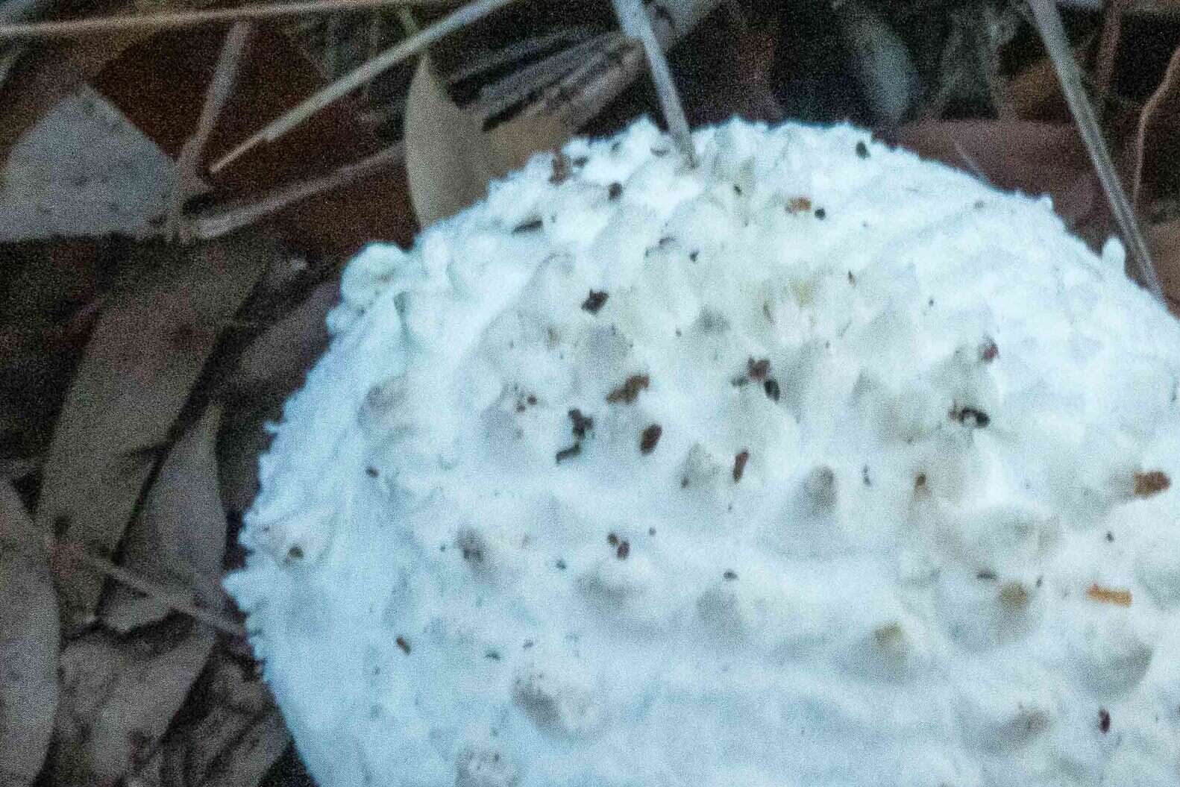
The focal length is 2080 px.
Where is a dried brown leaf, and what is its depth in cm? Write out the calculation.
Pixel: (138, 393)
Edge pixels: (65, 604), (208, 243)
Apparent size = √((208 − 65)² + (604 − 243)²) = 388 px
Physical size ≈ 3.9 cm
Depth = focal length × physical size / apparent size = 2080 × 3.9 / 388 = 20.9 cm
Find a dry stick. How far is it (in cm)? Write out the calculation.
Pixel: (283, 198)
Edge pixels: (182, 236), (402, 151)
Apparent size = √((402 − 182)² + (236 − 151)²) = 236 px
Physical size ≈ 2.4 cm
Depth = focal length × physical size / apparent size = 2080 × 2.4 / 236 = 21.2 cm
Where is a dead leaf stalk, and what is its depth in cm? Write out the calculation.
Pixel: (206, 122)
Edge pixels: (167, 231), (243, 22)
Apparent size = √((243 − 167)² + (231 − 22)²) = 222 px
Physical size ≈ 2.2 cm
Depth = focal length × physical size / apparent size = 2080 × 2.2 / 222 = 20.6 cm
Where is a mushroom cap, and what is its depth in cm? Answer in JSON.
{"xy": [770, 594], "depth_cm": 16.0}
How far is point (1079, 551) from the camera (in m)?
0.166
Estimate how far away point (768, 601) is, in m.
0.159
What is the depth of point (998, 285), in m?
0.175
